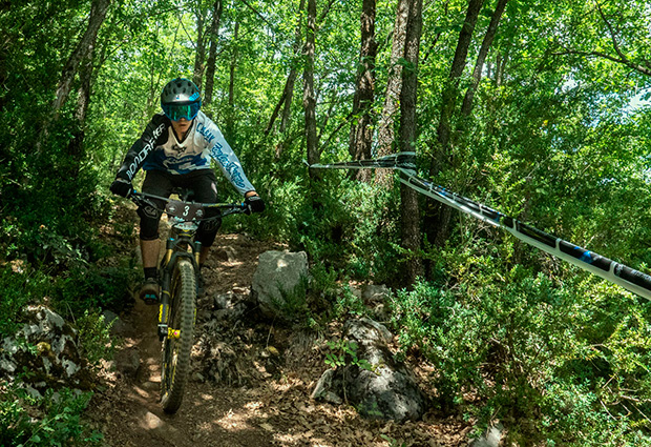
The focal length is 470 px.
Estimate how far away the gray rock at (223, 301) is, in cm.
621.9
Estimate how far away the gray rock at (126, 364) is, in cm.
468.4
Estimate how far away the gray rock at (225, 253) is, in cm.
797.7
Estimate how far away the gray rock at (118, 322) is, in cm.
533.2
